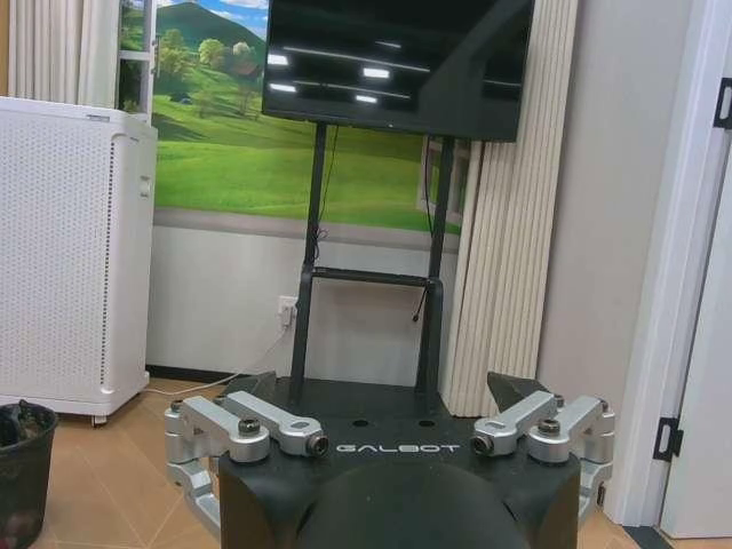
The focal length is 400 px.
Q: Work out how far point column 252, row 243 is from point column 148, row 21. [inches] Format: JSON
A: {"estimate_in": 34.8}
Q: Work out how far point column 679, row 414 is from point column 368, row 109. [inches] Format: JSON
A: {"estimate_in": 49.8}
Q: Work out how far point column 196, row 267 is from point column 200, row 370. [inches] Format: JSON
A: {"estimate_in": 16.6}
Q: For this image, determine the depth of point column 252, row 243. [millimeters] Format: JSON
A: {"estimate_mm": 1551}
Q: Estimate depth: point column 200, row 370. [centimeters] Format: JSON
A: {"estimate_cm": 159.8}
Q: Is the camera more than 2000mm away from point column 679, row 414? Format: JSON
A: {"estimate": false}
